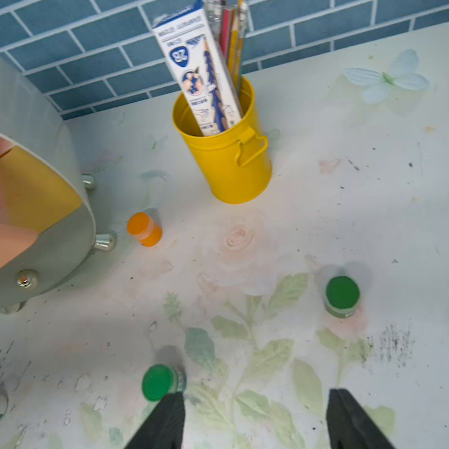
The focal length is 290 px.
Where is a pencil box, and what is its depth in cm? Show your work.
Pixel: (194, 59)
Endpoints: (175, 79), (225, 59)
Size in the image = √((225 - 175)² + (79 - 59)²) = 54 px
Physical size ≈ 5.3 cm
Depth = focal length · physical size / size in the image = 290 · 5.3 / 54 = 28.5 cm
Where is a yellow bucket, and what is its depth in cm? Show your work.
Pixel: (231, 155)
Endpoints: (192, 154), (262, 134)
Size in the image = √((262 - 192)² + (154 - 134)²) = 73 px
Physical size ≈ 8.2 cm
Depth = focal length · physical size / size in the image = 290 · 8.2 / 73 = 32.6 cm
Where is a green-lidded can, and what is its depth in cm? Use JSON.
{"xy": [163, 381], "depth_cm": 28.4}
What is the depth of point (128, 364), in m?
0.34
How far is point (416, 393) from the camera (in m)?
0.26
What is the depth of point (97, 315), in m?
0.37
